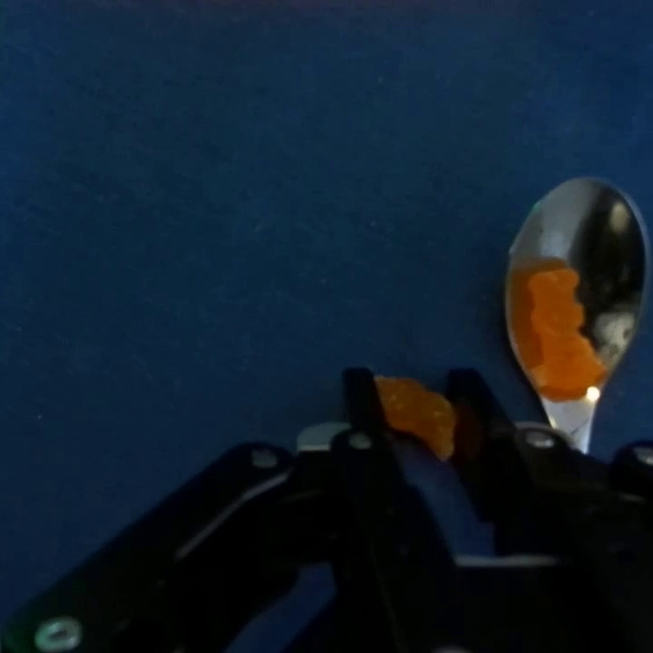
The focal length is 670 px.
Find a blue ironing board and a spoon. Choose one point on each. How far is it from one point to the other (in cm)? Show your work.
Blue ironing board: at (236, 182), depth ≈ 17.9 cm
Spoon: at (582, 232), depth ≈ 16.4 cm
Offset across the image ≈ 8.8 cm
Depth offset = 17.9 − 16.4 = 1.5 cm
Straight-line distance = √(offset across the image² + depth offset²) = √(8.8² + 1.5²) = 8.9 cm
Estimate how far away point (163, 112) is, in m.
0.182
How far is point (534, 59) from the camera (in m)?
0.170
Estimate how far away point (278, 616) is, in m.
0.177
